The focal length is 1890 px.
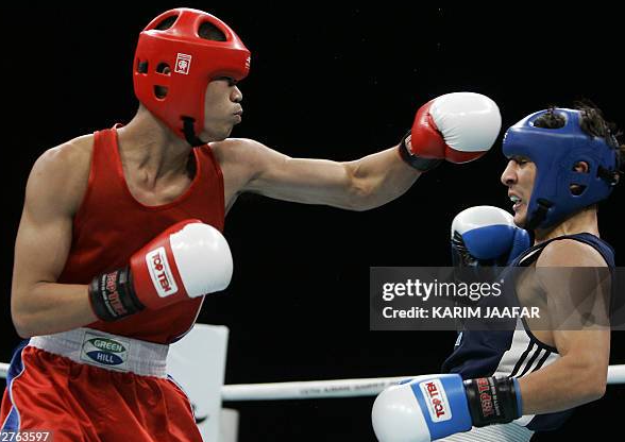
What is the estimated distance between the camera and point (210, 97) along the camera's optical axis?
4961 mm

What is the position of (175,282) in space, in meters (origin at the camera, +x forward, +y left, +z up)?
(4.28, 0.31, -0.14)

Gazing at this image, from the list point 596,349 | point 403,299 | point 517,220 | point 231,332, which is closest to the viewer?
point 596,349

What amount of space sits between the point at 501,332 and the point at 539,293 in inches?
9.2

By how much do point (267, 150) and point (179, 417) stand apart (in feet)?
3.16

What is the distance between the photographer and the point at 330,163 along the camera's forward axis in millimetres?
5578

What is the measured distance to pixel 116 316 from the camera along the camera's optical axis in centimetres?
436

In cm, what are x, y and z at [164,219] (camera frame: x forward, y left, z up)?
(487, 38, 0)

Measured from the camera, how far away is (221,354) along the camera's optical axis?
260 inches

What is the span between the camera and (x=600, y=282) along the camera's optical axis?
441cm

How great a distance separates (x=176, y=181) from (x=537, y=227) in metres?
0.97

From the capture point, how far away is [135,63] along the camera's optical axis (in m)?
5.09

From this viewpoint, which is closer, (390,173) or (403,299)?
(390,173)

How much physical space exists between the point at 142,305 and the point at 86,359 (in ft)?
1.44

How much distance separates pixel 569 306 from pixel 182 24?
1.34 meters

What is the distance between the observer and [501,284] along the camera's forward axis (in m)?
5.02

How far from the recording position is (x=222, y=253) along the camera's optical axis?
434 centimetres

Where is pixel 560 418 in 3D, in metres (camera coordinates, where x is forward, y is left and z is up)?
(4.75, -0.62, -0.49)

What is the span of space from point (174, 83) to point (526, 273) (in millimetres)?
1021

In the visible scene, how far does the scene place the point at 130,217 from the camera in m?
4.80

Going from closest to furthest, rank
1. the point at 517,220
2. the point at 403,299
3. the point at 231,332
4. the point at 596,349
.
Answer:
the point at 596,349 < the point at 517,220 < the point at 403,299 < the point at 231,332

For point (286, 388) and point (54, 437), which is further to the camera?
point (286, 388)

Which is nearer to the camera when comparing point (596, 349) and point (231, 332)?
point (596, 349)
